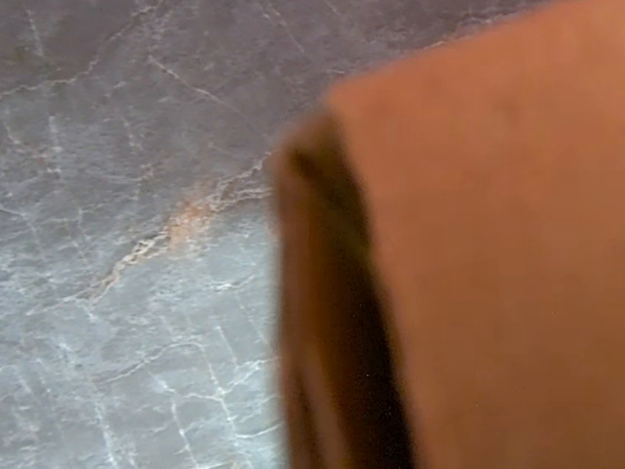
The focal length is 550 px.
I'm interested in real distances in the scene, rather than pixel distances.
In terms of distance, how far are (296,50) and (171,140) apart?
4.4cm

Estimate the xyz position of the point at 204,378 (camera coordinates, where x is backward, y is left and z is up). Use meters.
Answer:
(-0.192, 0.030, -0.040)

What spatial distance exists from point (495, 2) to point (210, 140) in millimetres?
94

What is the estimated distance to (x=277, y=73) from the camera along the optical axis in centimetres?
17.4

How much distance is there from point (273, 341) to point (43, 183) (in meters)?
0.079

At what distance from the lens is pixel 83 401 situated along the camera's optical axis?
0.201 m

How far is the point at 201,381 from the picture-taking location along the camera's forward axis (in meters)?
0.193

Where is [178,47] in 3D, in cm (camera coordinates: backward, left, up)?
(-18.0, 3.7, 5.2)

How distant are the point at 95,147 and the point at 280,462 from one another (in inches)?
4.11

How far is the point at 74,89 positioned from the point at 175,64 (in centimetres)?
2.9

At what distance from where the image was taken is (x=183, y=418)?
0.641ft

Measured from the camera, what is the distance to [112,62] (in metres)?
0.185

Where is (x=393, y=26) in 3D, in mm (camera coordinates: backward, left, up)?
(-164, -24, 58)

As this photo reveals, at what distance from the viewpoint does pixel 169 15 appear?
179mm

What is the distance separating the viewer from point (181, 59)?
0.180 metres

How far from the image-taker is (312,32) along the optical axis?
0.170 meters

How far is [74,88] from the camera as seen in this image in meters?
0.188
